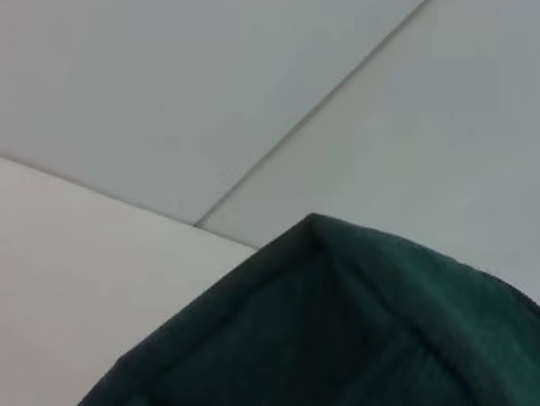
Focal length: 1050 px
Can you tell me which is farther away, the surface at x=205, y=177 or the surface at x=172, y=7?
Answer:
the surface at x=205, y=177
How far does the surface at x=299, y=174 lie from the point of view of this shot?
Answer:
around 52.5 cm
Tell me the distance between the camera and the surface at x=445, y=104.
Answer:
around 52.3 cm
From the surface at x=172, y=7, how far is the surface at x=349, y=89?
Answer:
around 10.6 cm
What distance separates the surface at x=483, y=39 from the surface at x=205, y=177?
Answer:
around 14.7 cm
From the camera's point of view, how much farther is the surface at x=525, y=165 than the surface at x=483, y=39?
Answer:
around 9.5 cm
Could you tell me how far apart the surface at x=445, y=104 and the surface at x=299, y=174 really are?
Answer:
around 8.1 cm
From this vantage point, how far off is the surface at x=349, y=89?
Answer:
around 49.0 cm
